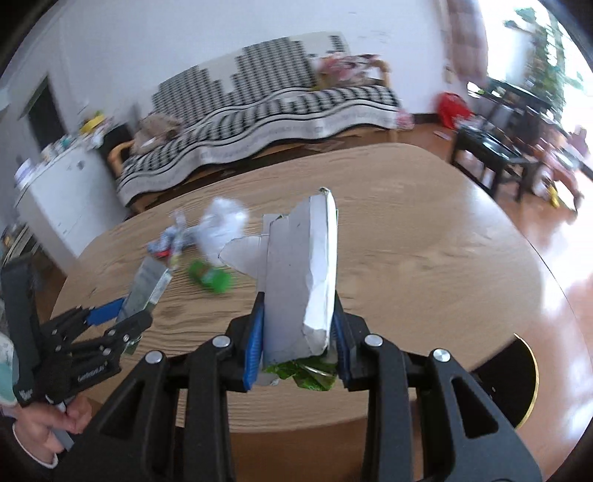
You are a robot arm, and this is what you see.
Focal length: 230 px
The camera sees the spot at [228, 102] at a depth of 128 centimetres.
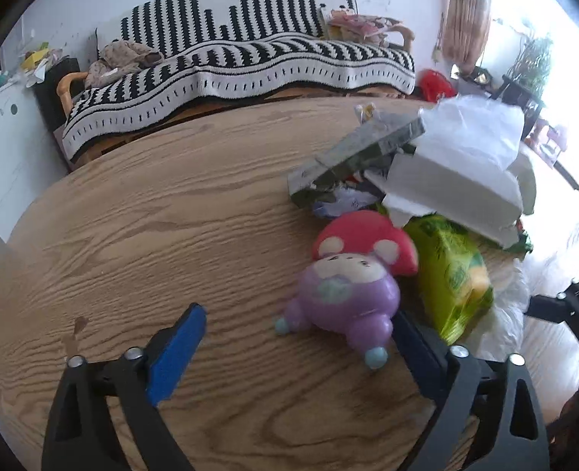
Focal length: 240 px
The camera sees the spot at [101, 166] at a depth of 25 centimetres.
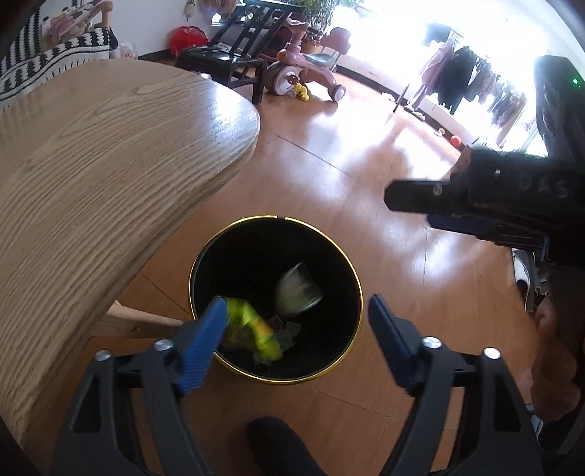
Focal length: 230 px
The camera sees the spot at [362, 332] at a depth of 60 centimetres.
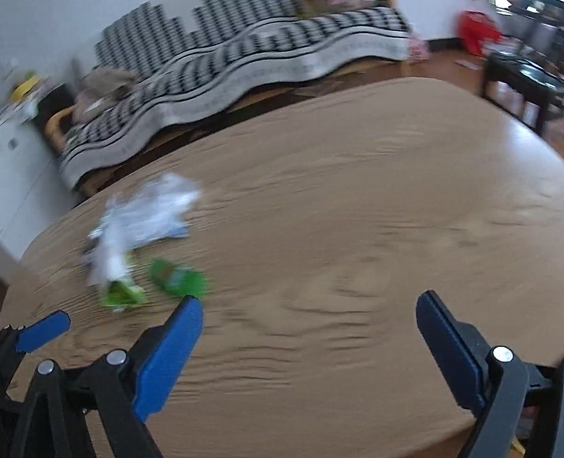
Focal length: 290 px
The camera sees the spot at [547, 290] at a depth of 16 centimetres.
